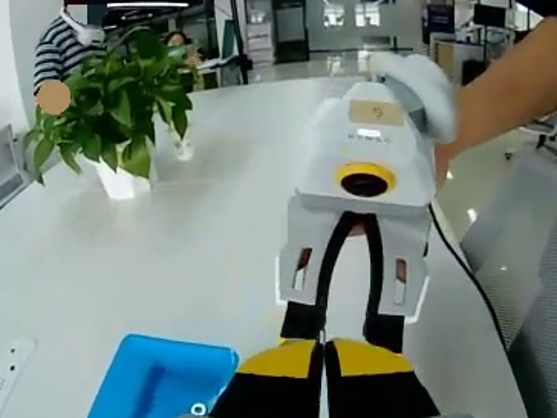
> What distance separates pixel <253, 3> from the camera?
Its depth is about 5.232 meters.
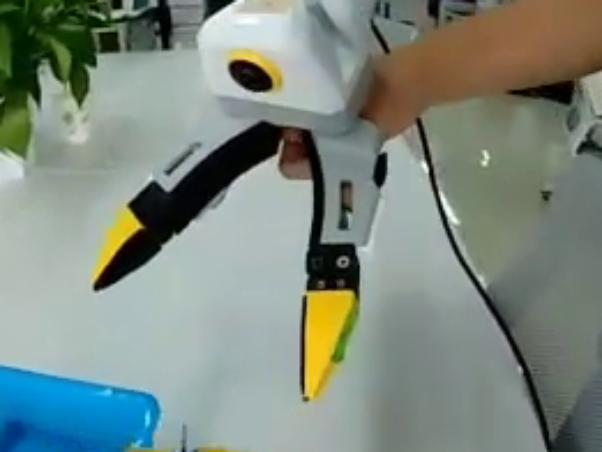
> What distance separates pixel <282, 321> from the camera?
Its depth is about 0.391 meters.
